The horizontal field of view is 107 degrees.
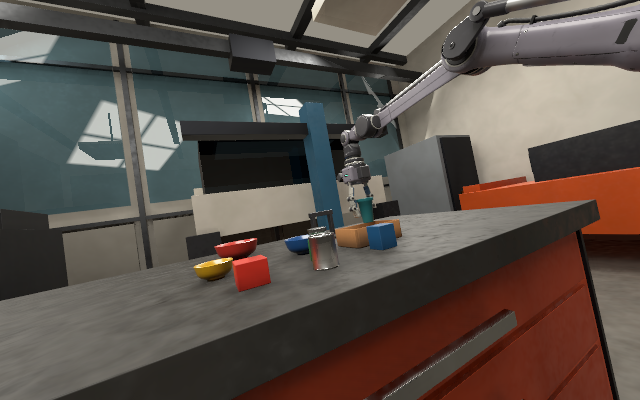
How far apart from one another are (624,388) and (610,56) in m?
1.567

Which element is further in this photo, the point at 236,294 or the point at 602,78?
the point at 602,78

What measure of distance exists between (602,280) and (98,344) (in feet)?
10.418

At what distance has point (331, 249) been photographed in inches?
19.27

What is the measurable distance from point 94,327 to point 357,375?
0.424m

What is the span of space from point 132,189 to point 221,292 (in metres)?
3.480

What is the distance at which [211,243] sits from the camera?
2007mm

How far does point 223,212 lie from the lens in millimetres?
2190

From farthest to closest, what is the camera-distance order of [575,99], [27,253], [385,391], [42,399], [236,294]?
1. [575,99]
2. [27,253]
3. [236,294]
4. [385,391]
5. [42,399]

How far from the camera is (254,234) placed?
3.631 metres

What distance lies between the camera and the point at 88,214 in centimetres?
286.6

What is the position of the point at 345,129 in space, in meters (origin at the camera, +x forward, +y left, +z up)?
(2.674, -0.287, 0.795)

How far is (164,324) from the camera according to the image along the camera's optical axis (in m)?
0.335

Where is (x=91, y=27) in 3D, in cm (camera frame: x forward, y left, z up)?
(257.1, 247.6, 186.9)

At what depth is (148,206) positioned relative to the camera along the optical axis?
314.0 centimetres

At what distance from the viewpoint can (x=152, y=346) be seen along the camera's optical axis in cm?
27.2

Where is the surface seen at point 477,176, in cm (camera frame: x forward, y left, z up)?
(405.2, -269.0, 40.1)

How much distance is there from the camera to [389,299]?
0.376m

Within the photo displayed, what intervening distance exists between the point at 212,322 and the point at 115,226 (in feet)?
11.543

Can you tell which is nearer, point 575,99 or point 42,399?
point 42,399

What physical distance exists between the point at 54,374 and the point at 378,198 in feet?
9.725

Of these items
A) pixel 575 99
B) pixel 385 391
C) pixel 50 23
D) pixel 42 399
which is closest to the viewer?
pixel 42 399

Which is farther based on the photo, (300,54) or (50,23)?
(300,54)
